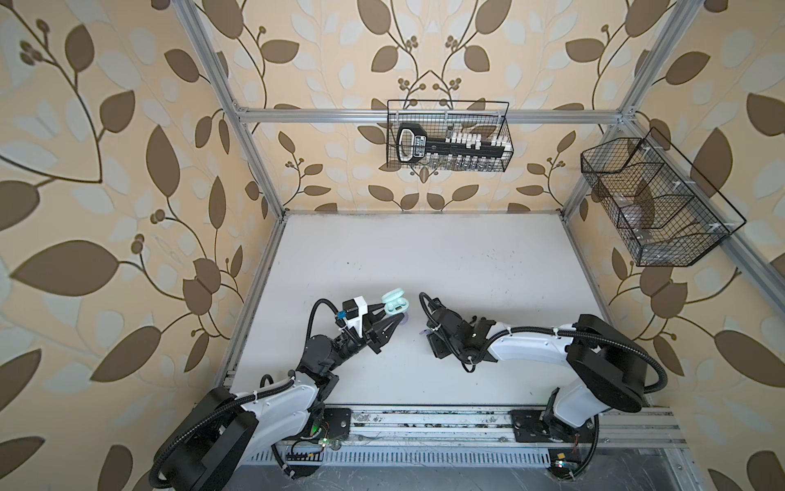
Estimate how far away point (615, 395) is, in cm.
43.9
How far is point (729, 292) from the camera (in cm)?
64.6
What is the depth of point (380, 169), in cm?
110.2
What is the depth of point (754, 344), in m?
0.587
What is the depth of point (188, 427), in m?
0.439
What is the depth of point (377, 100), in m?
0.915
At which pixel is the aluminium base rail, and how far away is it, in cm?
(433, 437), 74.2 cm
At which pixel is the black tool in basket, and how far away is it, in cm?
(413, 144), 84.8 cm
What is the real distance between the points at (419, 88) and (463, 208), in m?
0.514
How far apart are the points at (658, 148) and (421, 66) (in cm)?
67.3
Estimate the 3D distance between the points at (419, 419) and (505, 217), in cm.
81.5
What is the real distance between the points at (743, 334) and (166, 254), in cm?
125.0
